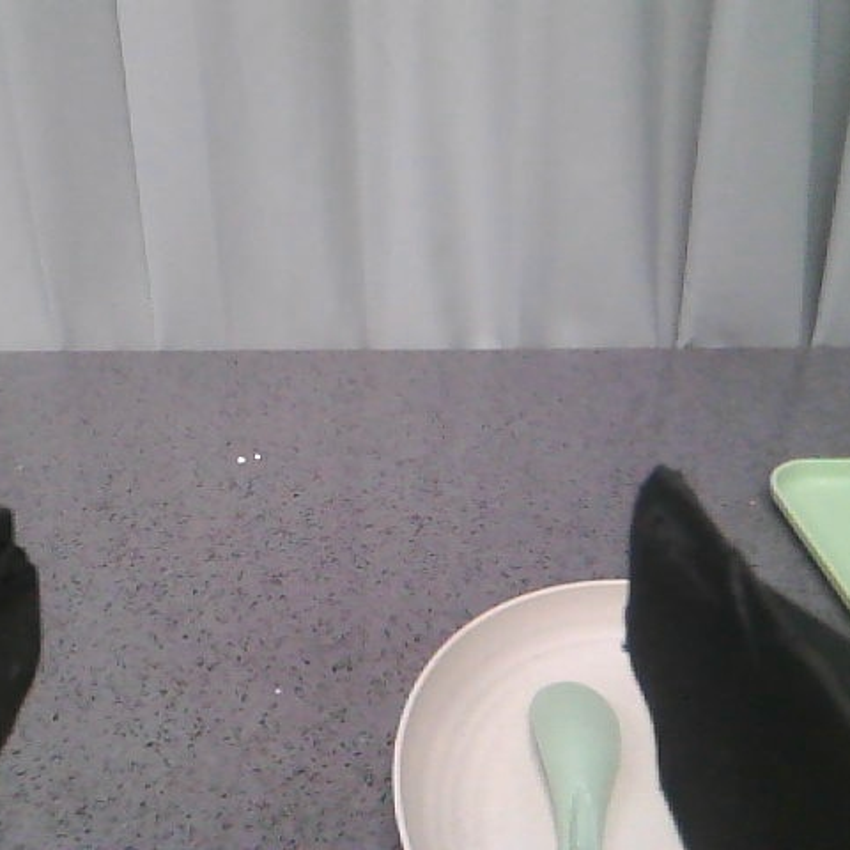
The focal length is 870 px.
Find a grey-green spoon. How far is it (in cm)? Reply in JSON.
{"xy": [574, 721], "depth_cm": 36.1}
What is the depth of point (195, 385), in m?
0.696
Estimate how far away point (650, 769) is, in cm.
35.8
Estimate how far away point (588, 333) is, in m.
0.737
